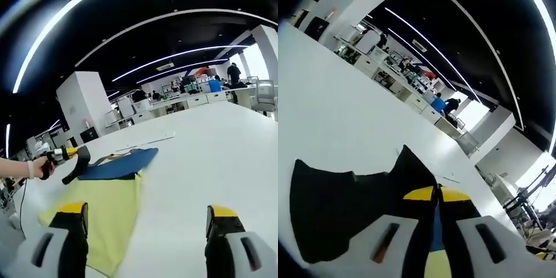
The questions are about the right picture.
the cloth at (342, 208) depth = 12.3 cm
the point at (390, 121)/the point at (464, 162) closer to camera = the point at (390, 121)
the point at (433, 103) camera distance = 247.9 cm
depth excess of the point at (486, 55) over the point at (358, 203) = 206.3 cm
